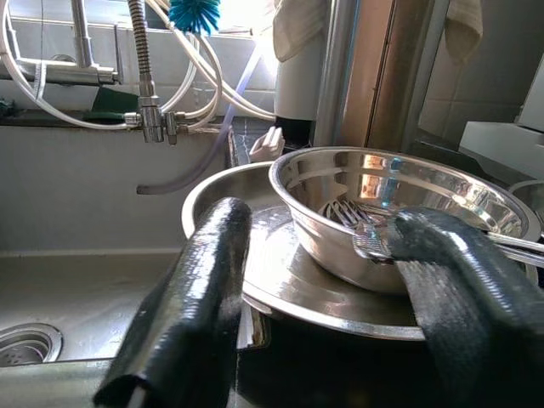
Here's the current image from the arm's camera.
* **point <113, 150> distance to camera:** 52.5 cm
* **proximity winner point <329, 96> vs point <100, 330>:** point <329, 96>
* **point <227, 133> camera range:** 52.4 cm
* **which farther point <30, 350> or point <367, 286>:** point <30, 350>
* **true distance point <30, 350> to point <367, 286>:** 46.0 cm
